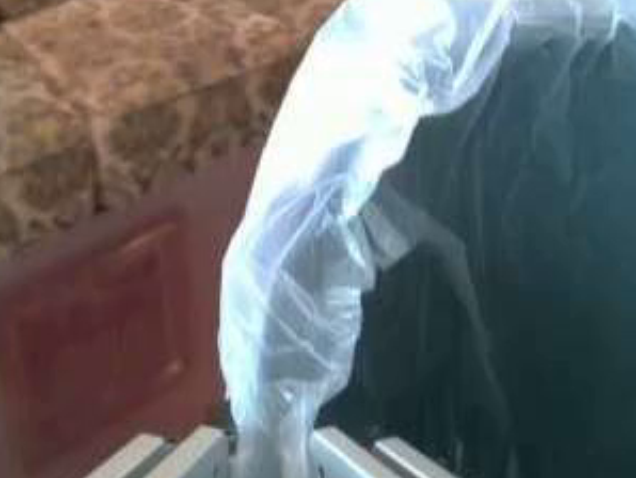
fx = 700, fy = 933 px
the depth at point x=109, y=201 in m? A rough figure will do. Looks like 1.4 metres.
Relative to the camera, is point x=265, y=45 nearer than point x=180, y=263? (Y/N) N
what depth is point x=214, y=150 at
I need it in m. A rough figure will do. Approximately 1.5 metres.
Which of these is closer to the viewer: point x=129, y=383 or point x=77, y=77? Point x=129, y=383 is nearer.
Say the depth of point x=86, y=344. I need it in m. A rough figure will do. Roughly 0.8 metres.
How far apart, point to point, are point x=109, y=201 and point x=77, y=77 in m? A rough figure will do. Roughly 0.2 metres.
